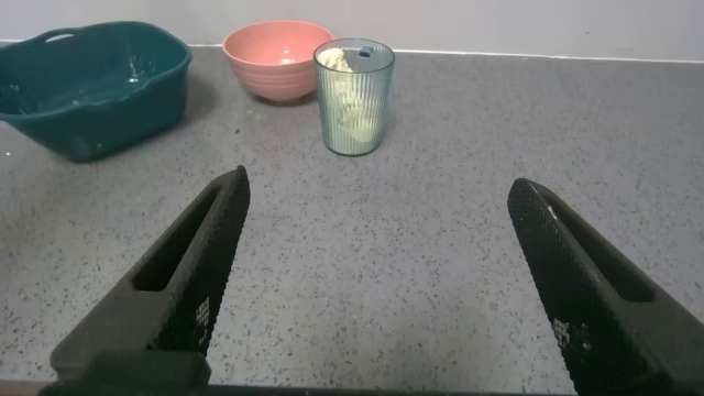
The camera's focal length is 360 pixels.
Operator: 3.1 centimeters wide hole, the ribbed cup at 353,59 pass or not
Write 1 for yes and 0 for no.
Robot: 0
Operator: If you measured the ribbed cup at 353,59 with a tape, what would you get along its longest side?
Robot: Roughly 13.1 centimeters.
